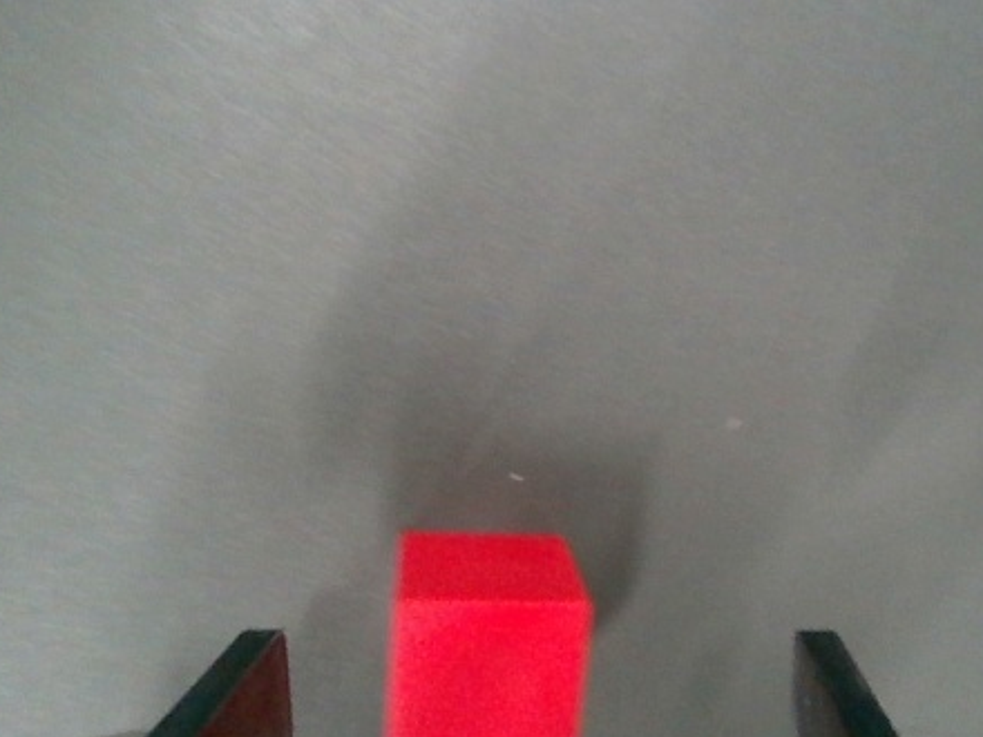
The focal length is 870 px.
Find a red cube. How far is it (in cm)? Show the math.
Pixel: (492, 628)
Opposite edges: (392, 651), (586, 664)
Apparent span = sqrt((586 - 392)**2 + (664 - 651)**2) = 194 px
Physical span ~ 3.3 cm
Distance from the camera = focal length * physical span / apparent span = 870 * 3.3 / 194 = 14.8 cm
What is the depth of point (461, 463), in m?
0.179
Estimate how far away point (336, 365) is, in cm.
17.2
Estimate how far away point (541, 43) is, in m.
0.170
